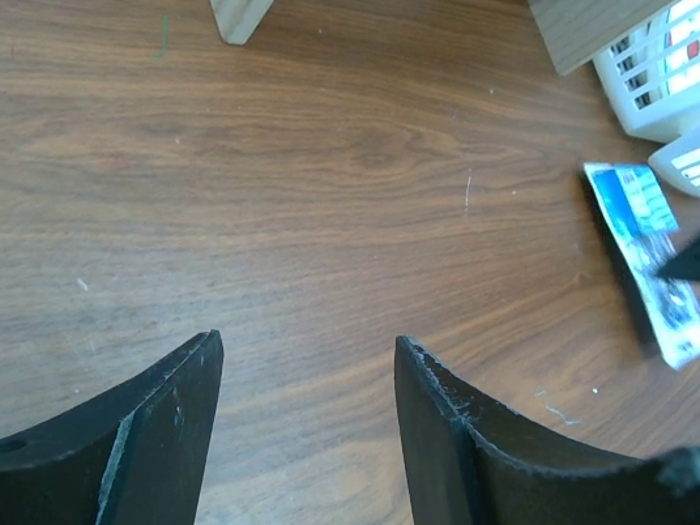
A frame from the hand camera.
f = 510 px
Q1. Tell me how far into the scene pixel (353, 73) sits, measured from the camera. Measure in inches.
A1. roughly 14 inches

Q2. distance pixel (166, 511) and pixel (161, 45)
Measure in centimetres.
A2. roughly 26 centimetres

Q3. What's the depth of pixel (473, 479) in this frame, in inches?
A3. roughly 3 inches

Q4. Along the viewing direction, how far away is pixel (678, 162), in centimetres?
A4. roughly 57 centimetres

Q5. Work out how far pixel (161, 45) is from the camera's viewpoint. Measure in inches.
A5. roughly 11 inches

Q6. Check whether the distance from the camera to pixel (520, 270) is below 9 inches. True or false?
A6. false

